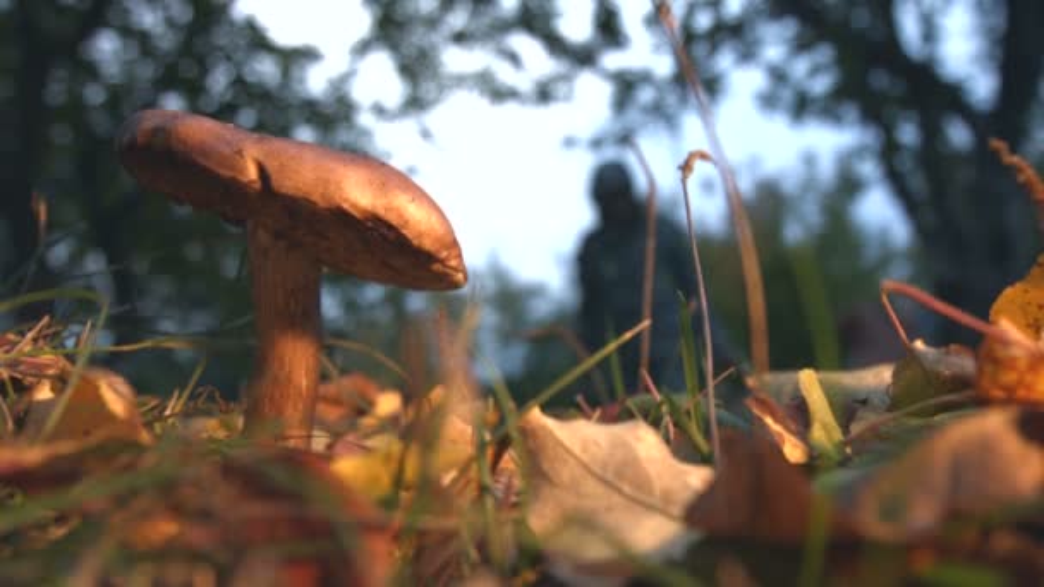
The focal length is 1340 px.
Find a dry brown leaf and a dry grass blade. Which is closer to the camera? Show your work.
Dry brown leaf: at (605, 488), depth ≈ 27.0 cm
Dry grass blade: at (703, 299), depth ≈ 30.9 cm
Compare the depths: 27.0 < 30.9
Closer to the camera: dry brown leaf
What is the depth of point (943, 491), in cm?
23.1
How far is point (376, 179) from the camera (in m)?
0.361
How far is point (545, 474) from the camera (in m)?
0.275
